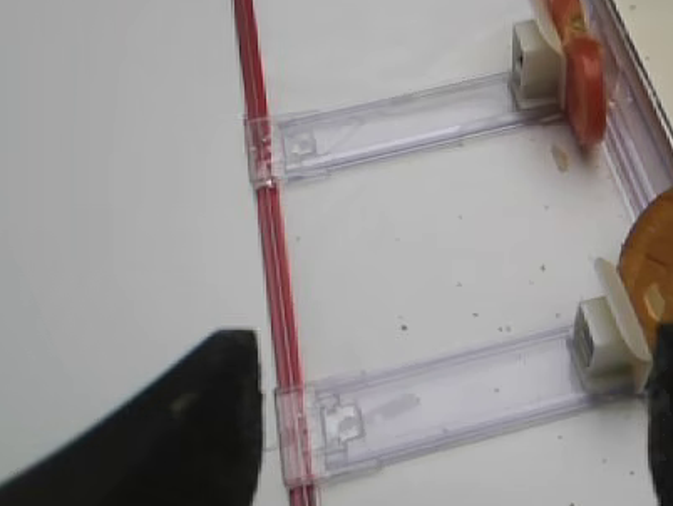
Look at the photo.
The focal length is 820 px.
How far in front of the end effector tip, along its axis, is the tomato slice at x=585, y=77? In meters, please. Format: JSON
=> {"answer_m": 0.230}
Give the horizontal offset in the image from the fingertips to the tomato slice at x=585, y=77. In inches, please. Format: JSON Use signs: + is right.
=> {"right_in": 2.2}
